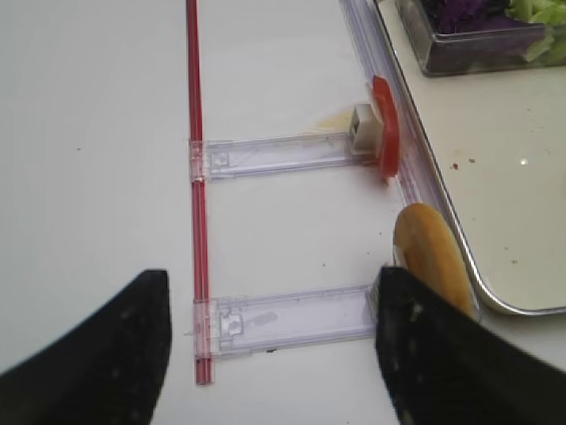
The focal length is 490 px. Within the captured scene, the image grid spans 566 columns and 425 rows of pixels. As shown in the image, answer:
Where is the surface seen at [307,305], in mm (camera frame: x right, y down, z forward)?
(17, 64, 345)

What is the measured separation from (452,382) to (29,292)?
13.42 inches

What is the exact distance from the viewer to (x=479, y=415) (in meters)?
0.071

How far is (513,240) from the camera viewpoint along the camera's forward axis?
370mm

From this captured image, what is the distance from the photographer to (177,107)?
0.439 meters

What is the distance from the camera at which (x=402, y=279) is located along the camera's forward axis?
11.0 cm

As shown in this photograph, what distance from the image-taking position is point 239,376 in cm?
32.1

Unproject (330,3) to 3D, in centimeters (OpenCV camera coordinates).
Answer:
(5.0, -22.1, 51.3)

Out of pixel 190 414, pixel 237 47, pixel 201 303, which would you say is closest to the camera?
pixel 190 414

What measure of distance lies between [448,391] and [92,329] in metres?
0.061

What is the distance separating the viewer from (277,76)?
45.9 centimetres

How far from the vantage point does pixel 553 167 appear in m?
0.403

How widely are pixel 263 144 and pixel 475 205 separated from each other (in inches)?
6.93

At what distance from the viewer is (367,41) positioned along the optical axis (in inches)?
18.95

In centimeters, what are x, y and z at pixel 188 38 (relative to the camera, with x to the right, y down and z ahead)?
(-9.5, -17.5, 48.6)

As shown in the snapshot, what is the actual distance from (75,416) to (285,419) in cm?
26.3

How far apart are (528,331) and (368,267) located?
0.110 metres

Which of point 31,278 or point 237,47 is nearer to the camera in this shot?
point 31,278

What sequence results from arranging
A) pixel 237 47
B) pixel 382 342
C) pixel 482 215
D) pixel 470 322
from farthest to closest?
pixel 237 47, pixel 482 215, pixel 382 342, pixel 470 322

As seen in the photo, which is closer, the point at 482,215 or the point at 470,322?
the point at 470,322

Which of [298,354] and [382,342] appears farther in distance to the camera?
[298,354]

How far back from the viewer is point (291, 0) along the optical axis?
516 millimetres

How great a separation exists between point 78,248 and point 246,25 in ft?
0.914
